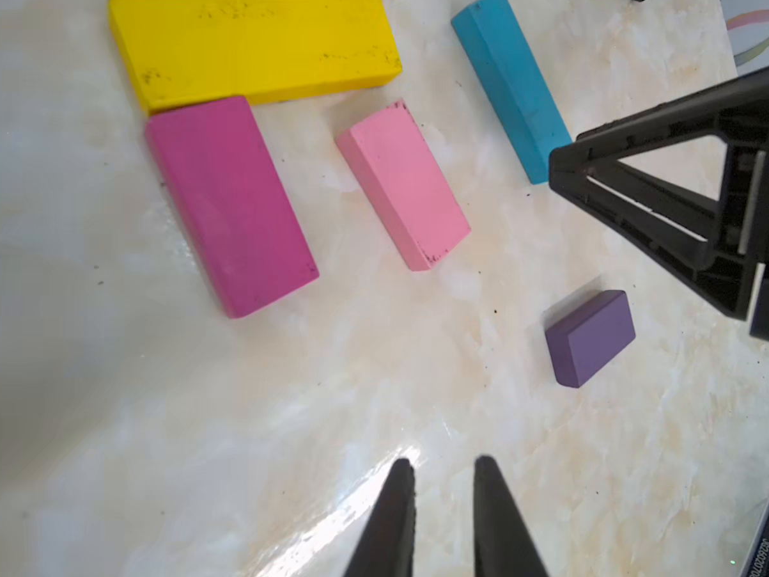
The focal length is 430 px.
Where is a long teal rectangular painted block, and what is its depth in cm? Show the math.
Position in the image: (508, 78)
Edges: (489, 101), (542, 76)
Size in the image = √((542 - 489)² + (101 - 76)²) = 59 px
True size ≈ 3.1 cm
Distance = focal length × true size / size in the image = 430 × 3.1 / 59 = 22.6 cm
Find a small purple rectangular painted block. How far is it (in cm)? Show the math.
Position in the image: (590, 336)
Edges: (573, 311), (608, 361)
Size in the image = √((608 - 573)² + (361 - 311)²) = 61 px
True size ≈ 3.4 cm
Distance = focal length × true size / size in the image = 430 × 3.4 / 61 = 24.0 cm
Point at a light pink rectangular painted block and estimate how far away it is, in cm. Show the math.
Position in the image: (402, 184)
Edges: (366, 117), (446, 255)
Size in the image = √((446 - 366)² + (255 - 117)²) = 160 px
True size ≈ 5.8 cm
Distance = focal length × true size / size in the image = 430 × 5.8 / 160 = 15.6 cm
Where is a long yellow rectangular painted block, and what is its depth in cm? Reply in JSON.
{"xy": [253, 45], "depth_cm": 13.7}
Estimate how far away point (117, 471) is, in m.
0.120
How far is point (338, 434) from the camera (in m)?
0.158
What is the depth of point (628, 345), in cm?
25.2
